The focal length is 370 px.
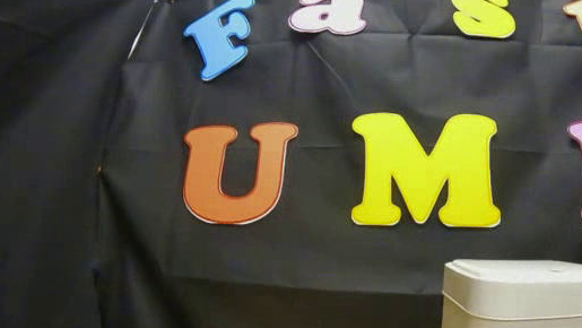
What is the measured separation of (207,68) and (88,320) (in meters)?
0.856

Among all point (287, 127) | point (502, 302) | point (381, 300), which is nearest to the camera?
point (502, 302)

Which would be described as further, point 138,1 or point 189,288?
point 138,1

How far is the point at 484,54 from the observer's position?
0.838 metres

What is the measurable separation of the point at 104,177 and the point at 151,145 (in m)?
0.166

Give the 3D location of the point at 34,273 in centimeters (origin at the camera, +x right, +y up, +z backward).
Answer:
(-63.1, -25.2, -67.8)

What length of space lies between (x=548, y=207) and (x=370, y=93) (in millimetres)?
530

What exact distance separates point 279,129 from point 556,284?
2.389ft

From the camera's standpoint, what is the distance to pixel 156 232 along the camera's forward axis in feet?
2.757

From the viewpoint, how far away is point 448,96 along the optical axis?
0.828m

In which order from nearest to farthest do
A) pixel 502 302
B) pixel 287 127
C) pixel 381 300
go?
pixel 502 302, pixel 381 300, pixel 287 127

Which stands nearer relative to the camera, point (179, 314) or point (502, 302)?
point (502, 302)

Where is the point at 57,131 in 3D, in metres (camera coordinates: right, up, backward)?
(-0.607, 0.133, -0.807)

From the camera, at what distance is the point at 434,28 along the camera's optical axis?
35.40 inches

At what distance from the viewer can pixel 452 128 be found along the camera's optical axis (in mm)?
797

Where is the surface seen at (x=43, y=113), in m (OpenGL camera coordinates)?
(-0.630, 0.188, -0.770)

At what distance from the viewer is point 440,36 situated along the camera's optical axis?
2.915ft

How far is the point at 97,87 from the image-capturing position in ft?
3.078

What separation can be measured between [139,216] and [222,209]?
8.77 inches

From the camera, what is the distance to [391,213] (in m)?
0.765

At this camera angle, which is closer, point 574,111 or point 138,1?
point 574,111

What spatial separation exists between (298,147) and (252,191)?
0.532 feet

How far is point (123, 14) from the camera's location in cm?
103.0
